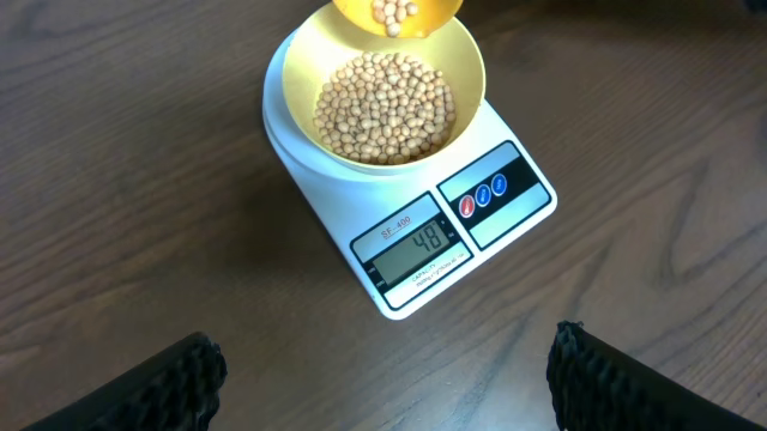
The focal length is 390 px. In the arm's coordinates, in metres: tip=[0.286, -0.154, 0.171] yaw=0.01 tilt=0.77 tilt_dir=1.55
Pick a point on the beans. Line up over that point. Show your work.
Beans: pixel (384, 107)
Where the gripper would land: (377, 346)
Error right in the picture ≈ 0.003 m
Error up in the picture ≈ 0.152 m
Picture right, in the arm's axes = (cos(yaw), sin(yaw)) = (cos(0.01), sin(0.01)) = (1.000, 0.010)
Picture up, in the arm's axes = (-sin(yaw), cos(yaw)) = (-0.010, 1.000)
Move = error right · picture right + error up · picture up = 0.003 · (1.000, 0.010) + 0.152 · (-0.010, 1.000) = (0.001, 0.152) m
New position = tip + move = (0.286, -0.154) + (0.001, 0.152) = (0.287, -0.002) m
Distance to move = √(0.001² + 0.152²) = 0.152 m
Already lined up (within 0.02 m)? 0.152 ≥ 0.02, so no
